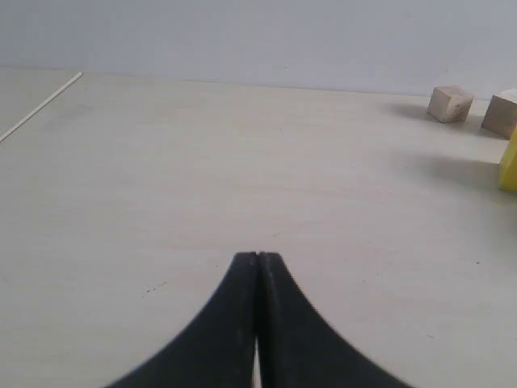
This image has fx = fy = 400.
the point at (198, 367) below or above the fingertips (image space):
Below.
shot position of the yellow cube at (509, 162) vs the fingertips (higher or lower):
Higher.
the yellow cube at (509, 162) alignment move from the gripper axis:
Right by 27.2 centimeters and down by 6.7 centimeters.
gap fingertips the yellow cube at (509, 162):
42.0 centimeters.
